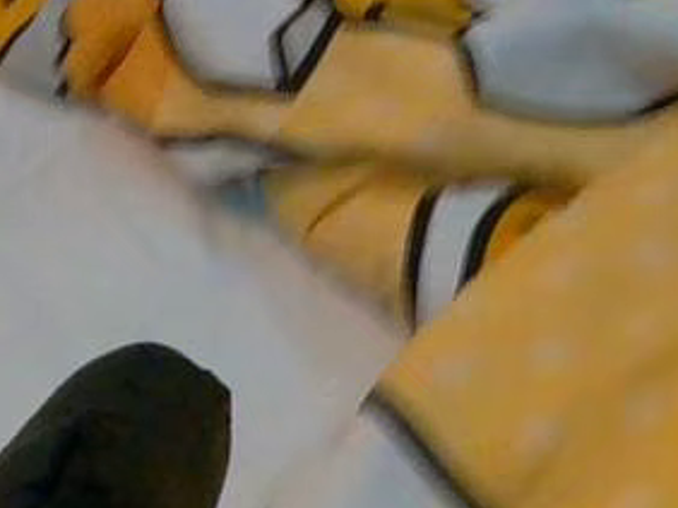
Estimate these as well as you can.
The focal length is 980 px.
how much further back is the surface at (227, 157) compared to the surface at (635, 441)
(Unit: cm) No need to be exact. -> 14 centimeters more distance.
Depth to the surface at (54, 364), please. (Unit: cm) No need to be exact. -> Looks like 34 centimeters.
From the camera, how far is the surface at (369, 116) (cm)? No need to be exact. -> Approximately 33 centimeters.
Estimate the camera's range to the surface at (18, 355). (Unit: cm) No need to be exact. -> Around 34 centimeters.
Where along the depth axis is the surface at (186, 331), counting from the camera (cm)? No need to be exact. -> 34 centimeters.
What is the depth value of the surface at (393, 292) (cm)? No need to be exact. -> The camera is 31 centimeters from the surface at (393, 292).
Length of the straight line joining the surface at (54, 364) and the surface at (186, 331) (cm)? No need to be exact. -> Roughly 4 centimeters in a straight line.
